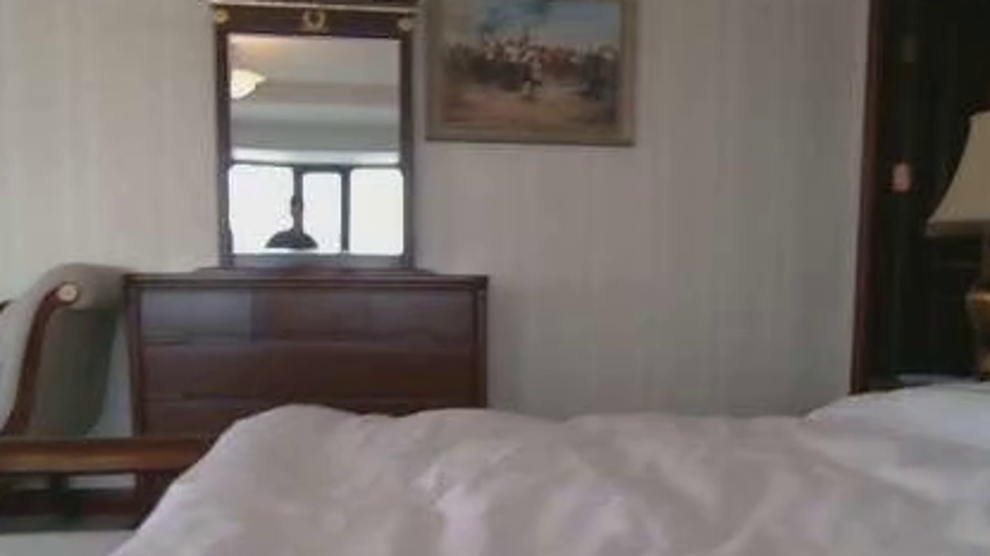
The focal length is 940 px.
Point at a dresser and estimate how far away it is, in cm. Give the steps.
Location: (227, 344)
Endpoints: (130, 351), (485, 351)
Size in the image = 485 - 130 = 355 px
Real size ≈ 114.1 cm
Distance = focal length · real size / size in the image = 940 · 114.1 / 355 = 302.1 cm
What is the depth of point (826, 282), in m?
3.865
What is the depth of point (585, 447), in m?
1.285
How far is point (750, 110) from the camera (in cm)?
373.2
